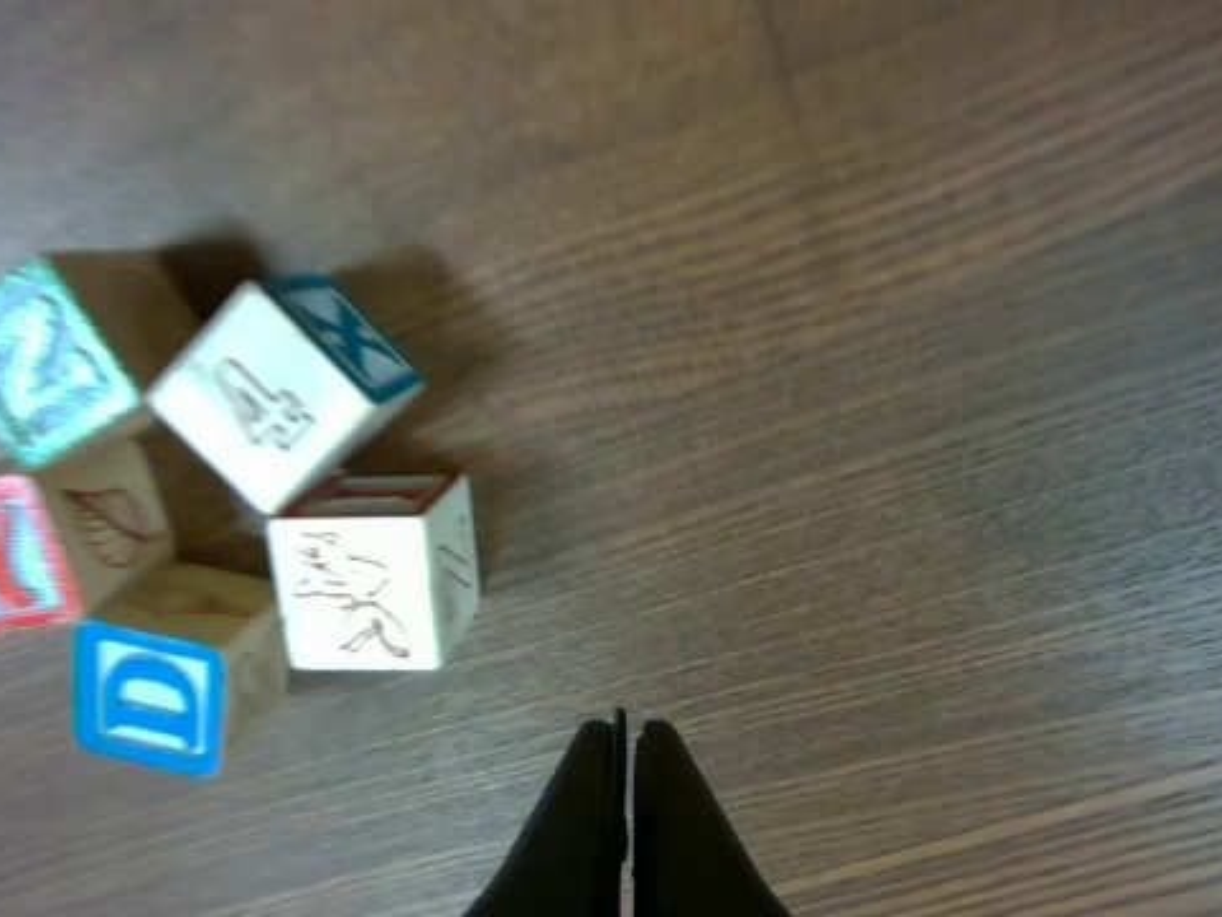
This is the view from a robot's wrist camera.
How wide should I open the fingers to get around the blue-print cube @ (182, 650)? 4.1 cm
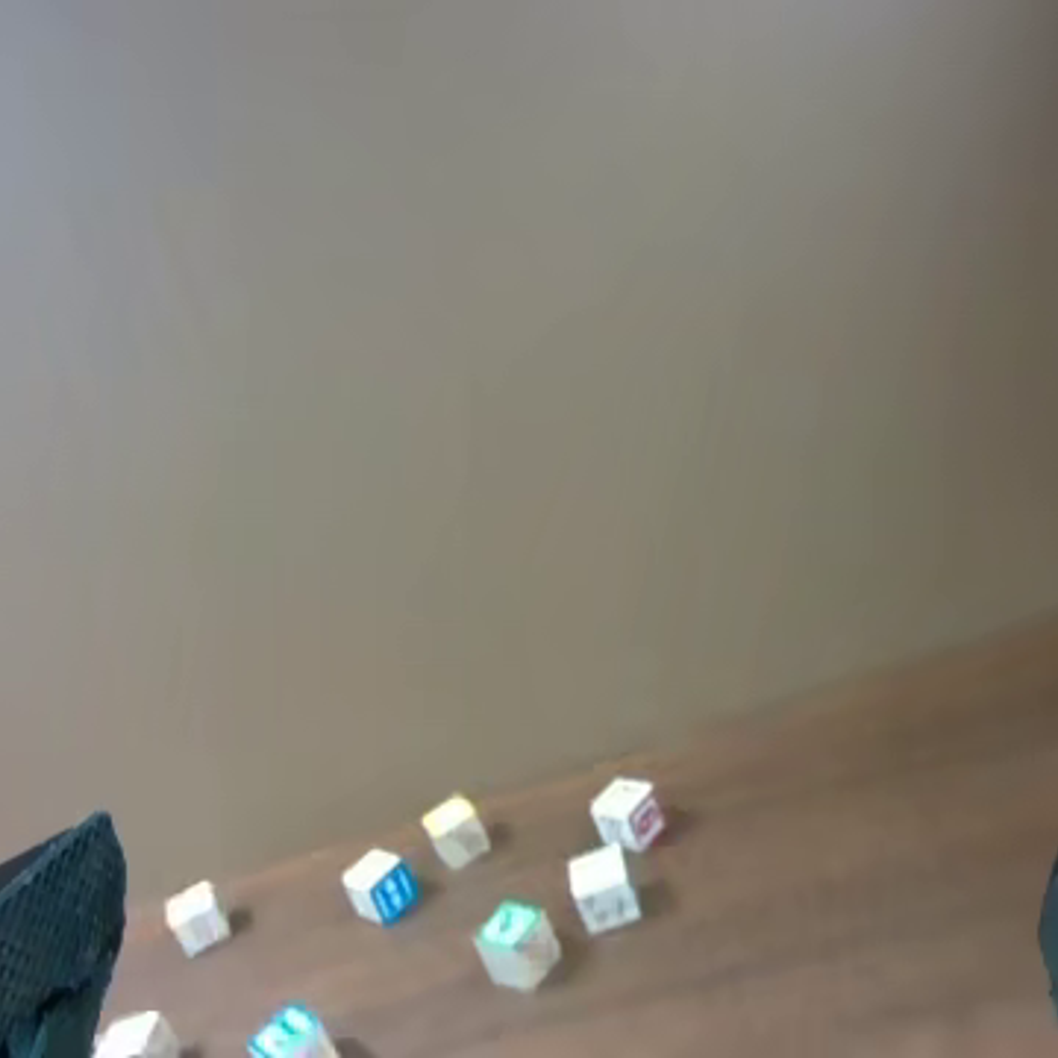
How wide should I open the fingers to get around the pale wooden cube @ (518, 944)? 4.0 cm
